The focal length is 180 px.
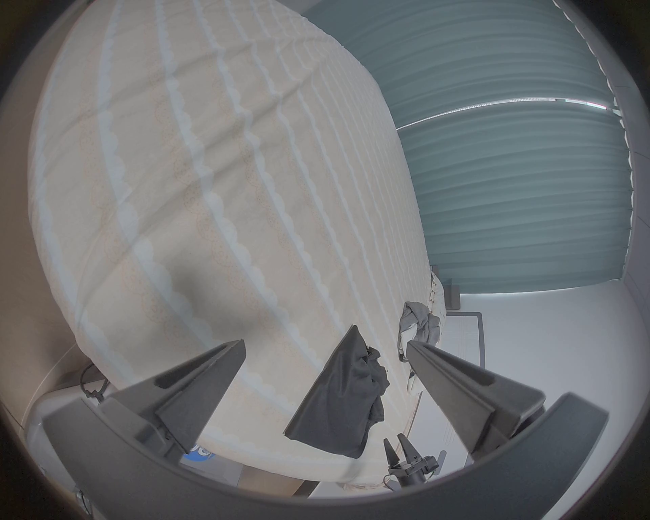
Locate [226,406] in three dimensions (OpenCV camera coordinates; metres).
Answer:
(-0.101, 0.150, 0.134)

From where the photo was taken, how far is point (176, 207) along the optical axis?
12.0cm

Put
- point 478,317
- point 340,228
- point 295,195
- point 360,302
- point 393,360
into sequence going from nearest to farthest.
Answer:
point 295,195 < point 340,228 < point 360,302 < point 393,360 < point 478,317

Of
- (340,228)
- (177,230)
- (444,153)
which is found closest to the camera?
(177,230)

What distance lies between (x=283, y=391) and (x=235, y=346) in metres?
0.161

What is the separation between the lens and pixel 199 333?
0.425ft

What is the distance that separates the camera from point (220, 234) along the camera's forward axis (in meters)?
0.154

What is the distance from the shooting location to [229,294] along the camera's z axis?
157mm

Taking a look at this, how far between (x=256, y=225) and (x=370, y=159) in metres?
0.442

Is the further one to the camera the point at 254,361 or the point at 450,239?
the point at 450,239

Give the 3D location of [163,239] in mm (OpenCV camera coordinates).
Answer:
(-131, -17, 111)

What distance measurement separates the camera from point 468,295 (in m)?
1.516

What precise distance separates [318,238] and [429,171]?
1475 millimetres

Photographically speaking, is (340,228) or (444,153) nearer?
(340,228)

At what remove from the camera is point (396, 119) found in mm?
1123

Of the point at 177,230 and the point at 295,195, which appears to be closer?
the point at 177,230

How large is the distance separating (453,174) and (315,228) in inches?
59.17

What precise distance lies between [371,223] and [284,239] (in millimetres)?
272

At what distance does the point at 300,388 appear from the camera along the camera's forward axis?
0.703ft

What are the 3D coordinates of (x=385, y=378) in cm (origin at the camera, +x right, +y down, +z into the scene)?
(15.6, 30.5, 38.8)

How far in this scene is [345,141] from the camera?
0.360 metres

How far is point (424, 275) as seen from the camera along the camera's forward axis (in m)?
1.052

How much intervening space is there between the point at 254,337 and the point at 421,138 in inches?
64.98
